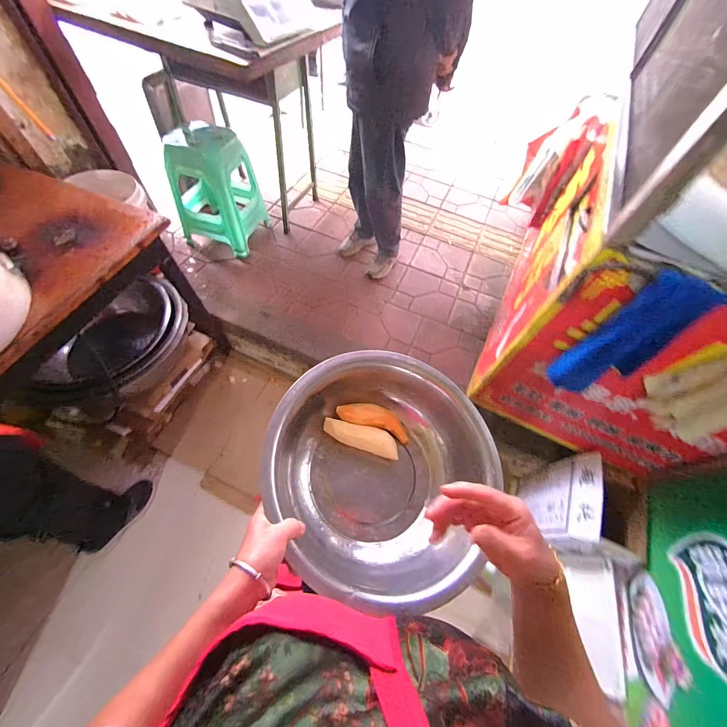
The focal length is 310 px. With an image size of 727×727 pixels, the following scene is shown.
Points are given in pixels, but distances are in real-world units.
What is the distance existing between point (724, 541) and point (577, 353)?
53.4cm

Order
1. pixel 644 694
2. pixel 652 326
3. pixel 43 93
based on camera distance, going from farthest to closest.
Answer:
pixel 43 93, pixel 644 694, pixel 652 326

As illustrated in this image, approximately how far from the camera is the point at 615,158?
781 millimetres

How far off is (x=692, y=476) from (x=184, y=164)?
2.049 m

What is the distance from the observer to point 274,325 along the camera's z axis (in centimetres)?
141.6

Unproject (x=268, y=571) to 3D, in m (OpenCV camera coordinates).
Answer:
(-0.110, 0.241, 0.359)

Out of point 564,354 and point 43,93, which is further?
point 43,93

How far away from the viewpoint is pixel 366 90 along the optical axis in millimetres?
981

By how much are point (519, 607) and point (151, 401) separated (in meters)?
1.347

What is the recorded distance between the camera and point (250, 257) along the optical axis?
61.15 inches

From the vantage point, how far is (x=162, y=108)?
1348 millimetres

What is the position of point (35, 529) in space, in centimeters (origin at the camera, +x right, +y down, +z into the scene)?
(-108.5, 54.8, 102.6)

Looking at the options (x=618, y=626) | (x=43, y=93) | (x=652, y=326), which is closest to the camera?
(x=652, y=326)

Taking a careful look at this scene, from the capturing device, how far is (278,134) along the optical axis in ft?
4.326

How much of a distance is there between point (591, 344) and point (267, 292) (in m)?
1.274

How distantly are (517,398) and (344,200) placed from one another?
1520 mm

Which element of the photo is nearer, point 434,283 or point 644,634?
point 644,634

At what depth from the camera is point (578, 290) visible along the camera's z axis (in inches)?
26.34

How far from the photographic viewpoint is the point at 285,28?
1.024m

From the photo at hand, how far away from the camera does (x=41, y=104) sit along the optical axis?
1079 mm

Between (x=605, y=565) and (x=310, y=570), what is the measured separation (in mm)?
1011

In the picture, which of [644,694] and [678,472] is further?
[678,472]

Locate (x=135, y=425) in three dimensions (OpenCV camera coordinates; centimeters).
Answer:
(-89.6, 24.5, 122.0)
